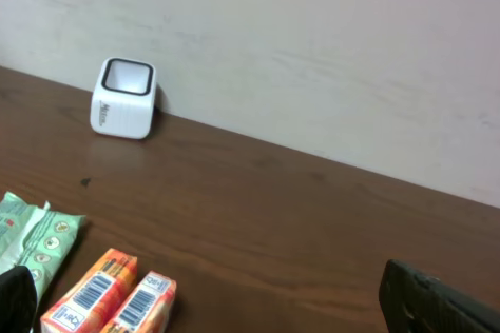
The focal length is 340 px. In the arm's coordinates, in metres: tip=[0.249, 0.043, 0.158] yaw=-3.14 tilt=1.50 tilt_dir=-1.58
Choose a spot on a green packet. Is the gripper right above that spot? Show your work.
Green packet: pixel (25, 237)
Spot straight below the gripper: below the image
Gap right in the image ≈ -0.125 m
Gap up in the image ≈ 0.153 m
Image right, in the arm's axes = (cos(yaw), sin(yaw)) = (cos(-3.14), sin(-3.14)) = (-1.000, -0.002)
Image up, in the arm's axes = (-sin(yaw), cos(yaw)) = (0.002, -1.000)
Move = gap right × image right + gap up × image up = -0.125 × (-1.000, -0.002) + 0.153 × (0.002, -1.000) = (0.125, -0.153) m
New position = tip + move = (0.249, 0.043) + (0.125, -0.153) = (0.374, -0.110) m
Distance to move = √(0.125² + (-0.153)²) = 0.198 m
Lined up (within 0.02 m)? 0.198 ≥ 0.02, so no
